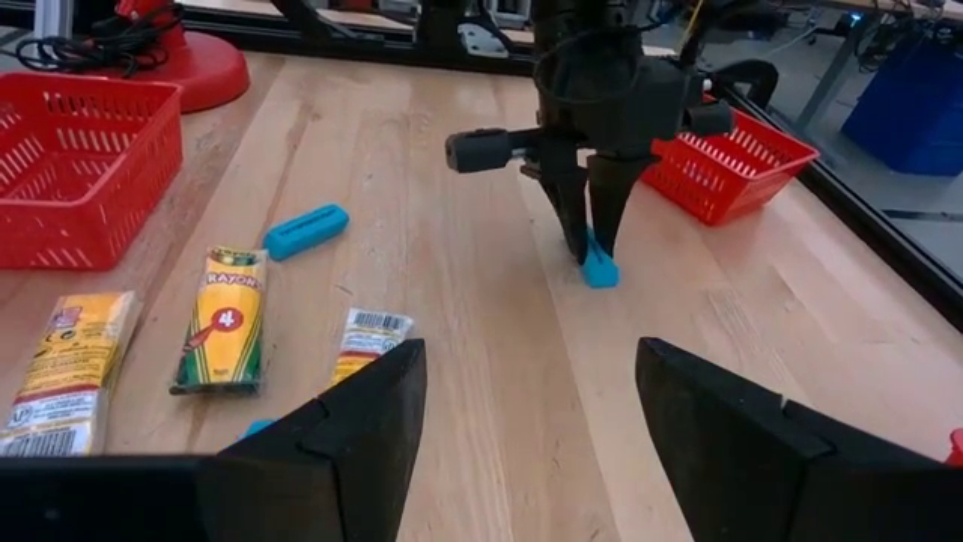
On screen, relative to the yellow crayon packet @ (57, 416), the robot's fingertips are higher.
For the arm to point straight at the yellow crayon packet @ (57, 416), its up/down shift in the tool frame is 7 cm down.
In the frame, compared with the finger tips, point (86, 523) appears lower.
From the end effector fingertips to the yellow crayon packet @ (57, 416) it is 21 cm.
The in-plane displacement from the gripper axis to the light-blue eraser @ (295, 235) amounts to 13 cm left and 3 cm down.
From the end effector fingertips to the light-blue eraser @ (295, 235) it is 25 cm.
